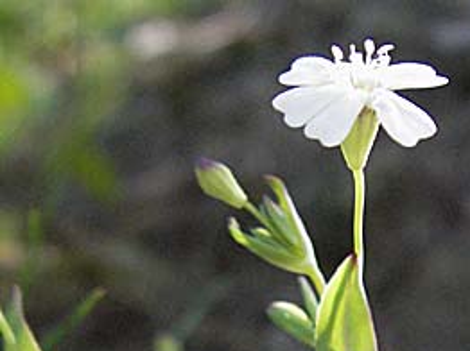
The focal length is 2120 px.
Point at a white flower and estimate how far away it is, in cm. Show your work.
Pixel: (356, 94)
Edges: (277, 95), (445, 83)
Size in pixels = √((445 - 277)² + (95 - 83)²) = 168 px
Physical size ≈ 1.7 cm
Distance from the camera = focal length · physical size / size in pixels = 2120 · 1.7 / 168 = 21.5 cm
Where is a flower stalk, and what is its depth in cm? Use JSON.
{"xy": [359, 214], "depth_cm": 21.8}
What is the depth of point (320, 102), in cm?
21.2
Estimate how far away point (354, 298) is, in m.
0.221
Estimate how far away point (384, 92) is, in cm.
21.4
